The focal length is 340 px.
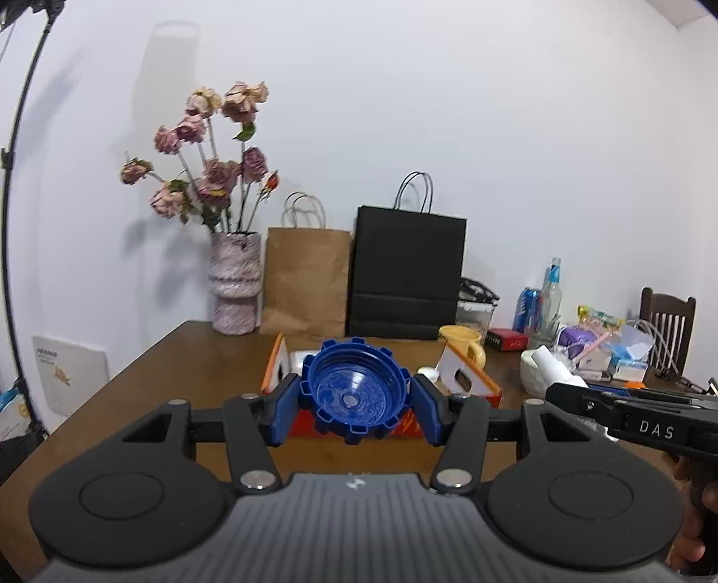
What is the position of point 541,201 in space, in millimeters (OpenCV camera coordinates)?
(540, -290, 853)

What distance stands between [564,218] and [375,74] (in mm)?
696

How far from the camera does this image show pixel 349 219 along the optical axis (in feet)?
2.74

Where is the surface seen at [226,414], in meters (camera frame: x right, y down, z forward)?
(-0.039, 0.034, 0.090)

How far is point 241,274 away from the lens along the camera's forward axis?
731mm

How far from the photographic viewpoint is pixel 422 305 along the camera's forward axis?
77.7 centimetres

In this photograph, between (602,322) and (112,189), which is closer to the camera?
(112,189)

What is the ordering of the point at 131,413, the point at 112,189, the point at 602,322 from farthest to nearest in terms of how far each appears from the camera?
the point at 602,322, the point at 112,189, the point at 131,413

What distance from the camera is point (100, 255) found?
31.34 inches

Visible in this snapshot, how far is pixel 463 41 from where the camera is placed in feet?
2.40

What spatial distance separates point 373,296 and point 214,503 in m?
0.72

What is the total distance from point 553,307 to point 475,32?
2.871 ft

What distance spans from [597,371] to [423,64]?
3.021 ft

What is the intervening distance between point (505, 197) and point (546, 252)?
8.47 inches

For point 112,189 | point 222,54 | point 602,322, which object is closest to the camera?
point 222,54

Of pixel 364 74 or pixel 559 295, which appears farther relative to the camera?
pixel 559 295

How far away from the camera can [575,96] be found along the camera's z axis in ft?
2.55

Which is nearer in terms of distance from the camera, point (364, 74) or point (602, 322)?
point (364, 74)

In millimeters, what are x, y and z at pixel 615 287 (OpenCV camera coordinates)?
(916, -43, 936)

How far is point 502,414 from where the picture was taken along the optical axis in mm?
97

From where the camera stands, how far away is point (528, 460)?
61mm

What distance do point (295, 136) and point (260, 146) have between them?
9.6 cm

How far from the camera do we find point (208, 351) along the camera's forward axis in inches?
25.77
